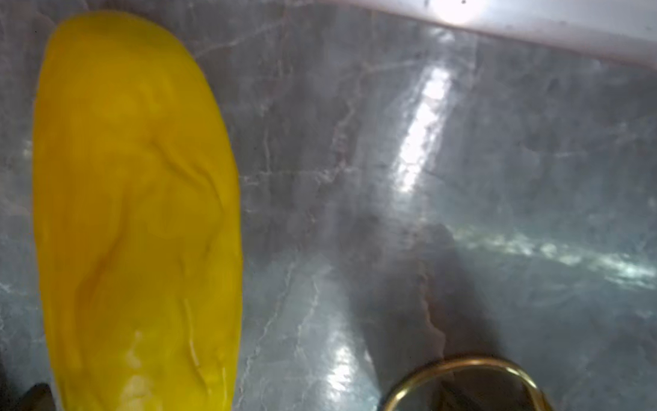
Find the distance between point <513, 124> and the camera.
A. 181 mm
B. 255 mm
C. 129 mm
C
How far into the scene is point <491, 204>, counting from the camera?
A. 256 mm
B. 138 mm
B
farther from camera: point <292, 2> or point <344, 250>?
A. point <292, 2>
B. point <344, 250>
B
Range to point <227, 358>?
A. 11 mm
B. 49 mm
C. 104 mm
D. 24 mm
C
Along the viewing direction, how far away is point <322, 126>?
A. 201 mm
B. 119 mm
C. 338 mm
B
